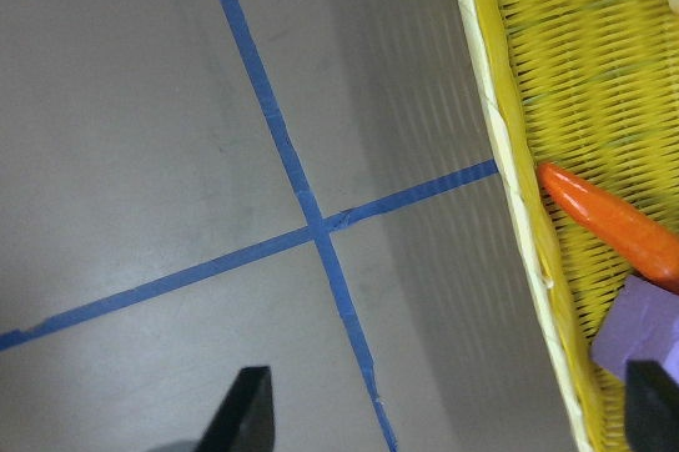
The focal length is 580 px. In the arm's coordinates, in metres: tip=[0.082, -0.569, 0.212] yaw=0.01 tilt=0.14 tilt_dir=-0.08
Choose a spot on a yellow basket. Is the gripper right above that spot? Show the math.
Yellow basket: at (672, 110)
Spot straight below the gripper: (376, 221)
Error right in the picture ≈ 0.195 m
Error up in the picture ≈ 0.065 m
Picture right, in the arm's axes = (cos(yaw), sin(yaw)) = (cos(0.01), sin(0.01)) = (1.000, 0.010)
Picture up, in the arm's axes = (-sin(yaw), cos(yaw)) = (-0.010, 1.000)
Move = error right × picture right + error up × picture up = 0.195 × (1.000, 0.010) + 0.065 × (-0.010, 1.000) = (0.194, 0.067) m
New position = tip + move = (0.082, -0.569) + (0.194, 0.067) = (0.276, -0.502) m
Length of the move = √(0.194² + 0.067²) = 0.205 m
Lined up (within 0.02 m)? 0.205 ≥ 0.02, so no
